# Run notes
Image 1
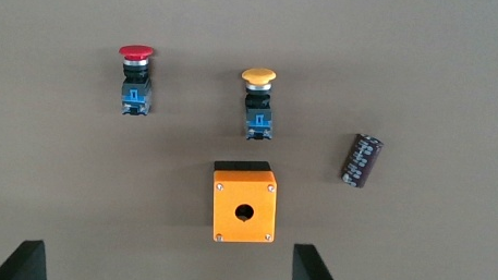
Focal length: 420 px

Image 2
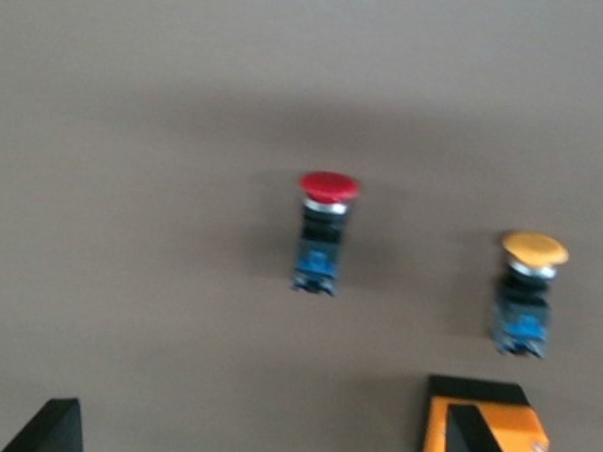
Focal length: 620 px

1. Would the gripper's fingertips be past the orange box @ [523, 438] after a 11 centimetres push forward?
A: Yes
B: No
B: No
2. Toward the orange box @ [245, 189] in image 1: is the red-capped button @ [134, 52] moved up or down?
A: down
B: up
A: down
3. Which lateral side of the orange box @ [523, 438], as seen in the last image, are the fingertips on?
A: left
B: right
A: left
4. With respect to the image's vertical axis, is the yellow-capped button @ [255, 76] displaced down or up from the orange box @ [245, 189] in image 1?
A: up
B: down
A: up
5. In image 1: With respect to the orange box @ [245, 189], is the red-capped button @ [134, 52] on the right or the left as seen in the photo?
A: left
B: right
A: left
